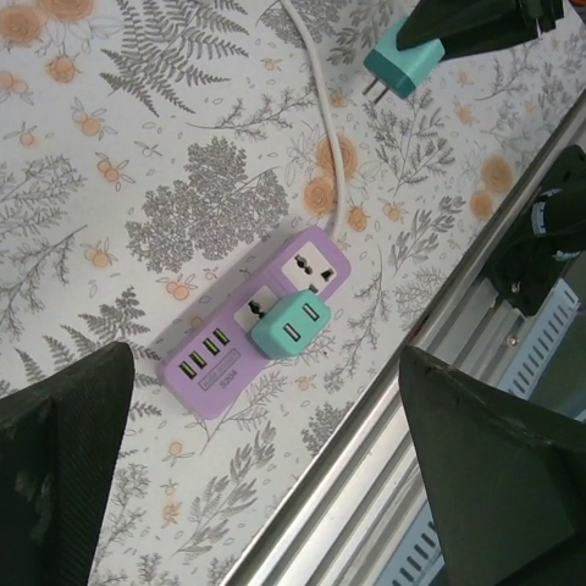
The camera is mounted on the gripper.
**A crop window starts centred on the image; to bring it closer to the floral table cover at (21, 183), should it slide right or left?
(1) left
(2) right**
1

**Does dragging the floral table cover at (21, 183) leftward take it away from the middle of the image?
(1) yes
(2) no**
1

